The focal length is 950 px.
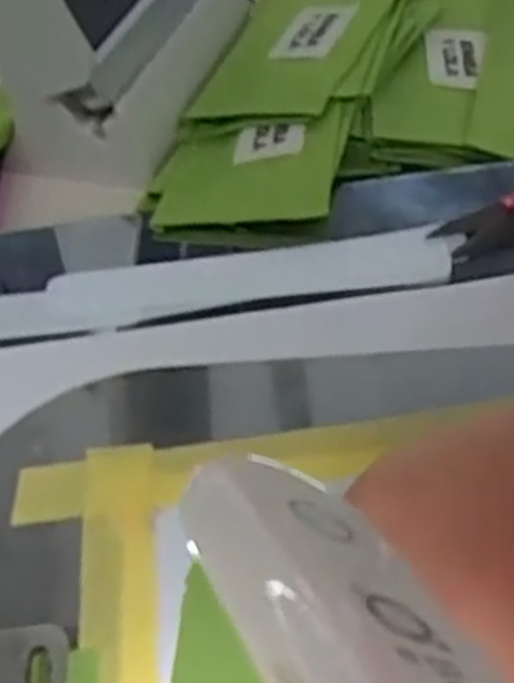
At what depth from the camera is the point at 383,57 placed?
0.469 meters

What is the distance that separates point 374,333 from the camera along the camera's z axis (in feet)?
1.234

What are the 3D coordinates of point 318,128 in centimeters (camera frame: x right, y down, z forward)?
(3.0, -9.9, 45.8)

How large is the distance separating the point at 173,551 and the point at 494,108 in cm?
29.6

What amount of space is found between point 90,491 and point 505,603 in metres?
0.172

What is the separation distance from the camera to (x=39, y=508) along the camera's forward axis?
0.333m

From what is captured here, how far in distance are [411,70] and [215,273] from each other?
0.521ft

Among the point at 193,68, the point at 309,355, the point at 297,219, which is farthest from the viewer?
the point at 193,68

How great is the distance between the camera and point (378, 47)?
470mm

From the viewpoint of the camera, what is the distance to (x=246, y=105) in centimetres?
48.0

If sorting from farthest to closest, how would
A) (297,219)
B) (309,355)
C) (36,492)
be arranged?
1. (297,219)
2. (309,355)
3. (36,492)

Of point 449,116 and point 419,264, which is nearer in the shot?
point 419,264

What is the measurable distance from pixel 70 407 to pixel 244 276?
3.71 inches

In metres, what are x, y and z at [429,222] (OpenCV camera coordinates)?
(0.076, -0.051, 0.417)

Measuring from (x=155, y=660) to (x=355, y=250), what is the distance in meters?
0.201

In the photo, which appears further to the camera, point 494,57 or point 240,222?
point 494,57

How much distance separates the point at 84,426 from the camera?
1.172ft

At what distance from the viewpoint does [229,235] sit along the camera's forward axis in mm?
431

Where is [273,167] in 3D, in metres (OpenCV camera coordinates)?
(0.008, -0.079, 0.445)

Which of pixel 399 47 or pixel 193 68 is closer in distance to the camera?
pixel 399 47

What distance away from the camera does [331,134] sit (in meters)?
0.453

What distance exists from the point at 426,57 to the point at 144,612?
32.9cm

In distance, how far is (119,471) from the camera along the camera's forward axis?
1.112 feet
